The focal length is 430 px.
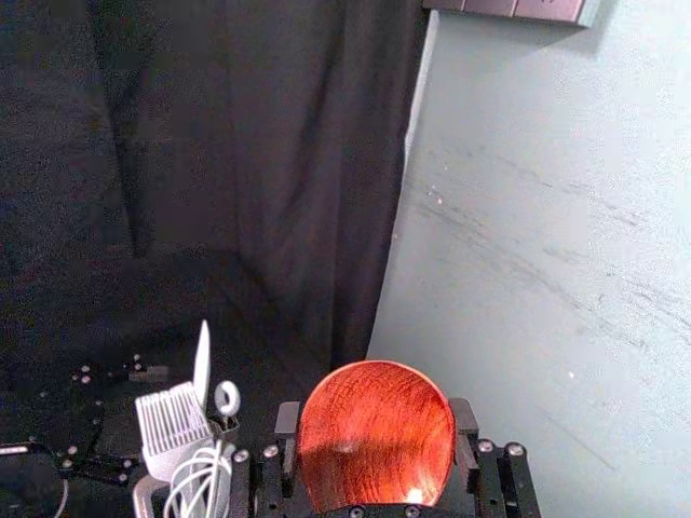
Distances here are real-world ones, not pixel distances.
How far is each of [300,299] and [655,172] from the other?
67.4 centimetres

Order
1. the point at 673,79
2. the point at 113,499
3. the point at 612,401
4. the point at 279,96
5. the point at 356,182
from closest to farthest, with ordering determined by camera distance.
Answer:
the point at 113,499 → the point at 673,79 → the point at 612,401 → the point at 279,96 → the point at 356,182

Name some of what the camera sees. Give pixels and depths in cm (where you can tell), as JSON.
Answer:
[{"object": "slotted brush", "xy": [174, 432], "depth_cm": 22.5}, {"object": "whisk", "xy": [199, 486]}]

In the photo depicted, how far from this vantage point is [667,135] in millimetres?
482

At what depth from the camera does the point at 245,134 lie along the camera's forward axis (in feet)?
2.39

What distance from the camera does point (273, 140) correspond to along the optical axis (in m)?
0.75

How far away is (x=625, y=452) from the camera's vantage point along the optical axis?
58.2 centimetres

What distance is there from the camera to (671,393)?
52.4cm

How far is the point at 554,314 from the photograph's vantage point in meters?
0.63

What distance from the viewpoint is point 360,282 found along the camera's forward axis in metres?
0.91

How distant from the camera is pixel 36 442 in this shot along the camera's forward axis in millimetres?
328

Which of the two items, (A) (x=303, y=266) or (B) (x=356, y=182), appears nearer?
(B) (x=356, y=182)

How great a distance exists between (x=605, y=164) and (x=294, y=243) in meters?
0.56

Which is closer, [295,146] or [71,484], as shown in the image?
[71,484]

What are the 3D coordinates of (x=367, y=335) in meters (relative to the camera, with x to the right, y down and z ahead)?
(0.053, 0.175, 0.992)

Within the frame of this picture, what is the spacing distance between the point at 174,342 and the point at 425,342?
48.9 centimetres

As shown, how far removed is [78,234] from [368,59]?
0.56m

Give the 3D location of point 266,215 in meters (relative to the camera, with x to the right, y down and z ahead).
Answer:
(-0.153, -0.087, 0.831)
